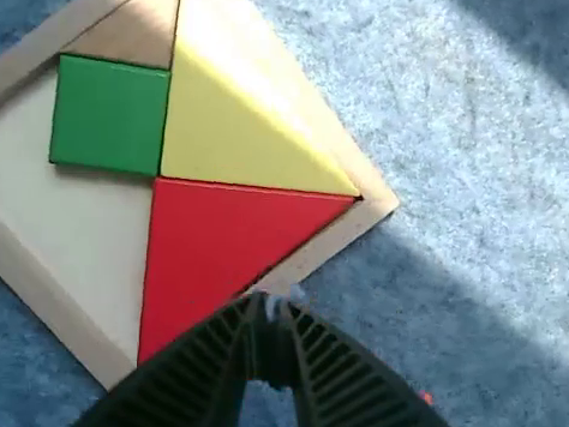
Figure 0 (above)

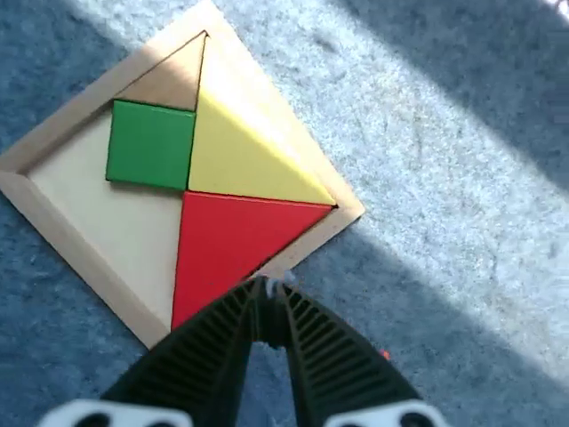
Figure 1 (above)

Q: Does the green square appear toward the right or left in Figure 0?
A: left
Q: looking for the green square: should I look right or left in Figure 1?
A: left
